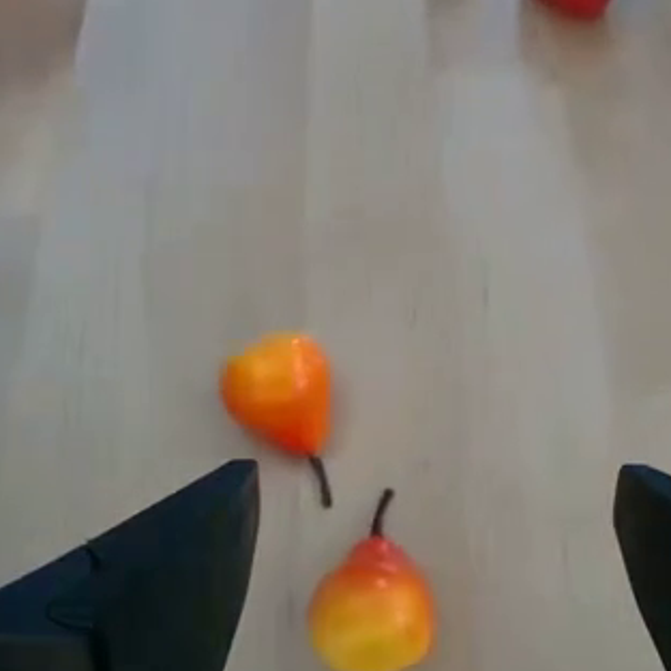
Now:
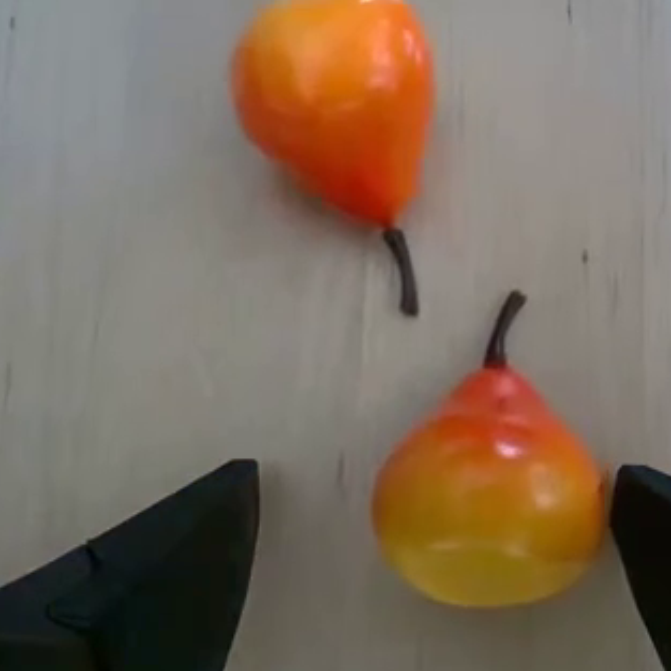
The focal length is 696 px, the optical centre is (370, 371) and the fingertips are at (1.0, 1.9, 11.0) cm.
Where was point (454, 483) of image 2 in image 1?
[354, 604]
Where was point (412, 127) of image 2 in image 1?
[321, 404]
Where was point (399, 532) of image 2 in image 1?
[322, 635]
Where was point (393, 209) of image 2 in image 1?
[314, 447]
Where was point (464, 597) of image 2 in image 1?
out of view
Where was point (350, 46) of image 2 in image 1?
[285, 368]
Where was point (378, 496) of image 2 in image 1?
[310, 613]
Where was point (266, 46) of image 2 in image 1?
[239, 369]
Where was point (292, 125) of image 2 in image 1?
[253, 407]
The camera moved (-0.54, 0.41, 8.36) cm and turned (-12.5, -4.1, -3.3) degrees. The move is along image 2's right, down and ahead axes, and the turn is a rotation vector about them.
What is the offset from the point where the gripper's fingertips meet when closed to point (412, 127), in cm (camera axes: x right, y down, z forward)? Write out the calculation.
Match in image 1: (321, 404)
Lens distortion: small
Corrected for the turn = (321, 404) rotated by (12.5, 4.1, 3.3) degrees = (373, 250)
Shift in y = 250 − 127 = 123 px
Pixels from centre = 250 − 371 = -121 px
Depth = (focal length × move down − pixels from centre × move ahead) ÷ shift = (696 × 0.41 − (-121) × 8.36) ÷ 123 = (285.36 − (-1011.56)) ÷ 123 = 1296.92 ÷ 123 = 10.5 cm
Right of the camera = (x − centre x) × depth ÷ focal length = (412 − 370) × 10.5 ÷ 696 = 0.6 cm
Down from the camera = (y − centre y) × depth ÷ focal length = (127 − 371) × 10.5 ÷ 696 = -3.7 cm
From the fingertips = (right, down, depth) − fingertips = (0.6, -3.7, 10.5) − (1.0, 1.9, 11.0) = (-0.4, -5.6, -0.5) cm
Is that point where the fingertips would close? no
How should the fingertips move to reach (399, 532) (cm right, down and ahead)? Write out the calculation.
Match in image 1: (322, 635)
Lens distortion: small
Corrected for the turn = (322, 635) rotated by (12.5, 4.1, 3.3) degrees = (363, 470)
Shift in y = 470 − 532 = -62 px
Pixels from centre = 470 − 371 = 99 px
Depth = (focal length × move down − pixels from centre × move ahead) ÷ shift = (696 × 0.41 − 99 × 8.36) ÷ (-62) = (285.36 − 827.64) ÷ (-62) = -542.28 ÷ (-62) = 8.7 cm
Right of the camera = (x − centre x) × depth ÷ focal length = (399 − 370) × 8.7 ÷ 696 = 0.4 cm
Down from the camera = (y − centre y) × depth ÷ focal length = (532 − 371) × 8.7 ÷ 696 = 2.0 cm
From the fingertips = (right, down, depth) − fingertips = (0.4, 2.0, 8.7) − (1.0, 1.9, 11.0) = (-0.6, 0.1, -2.3) cm
Is that point where the fingertips would close? yes
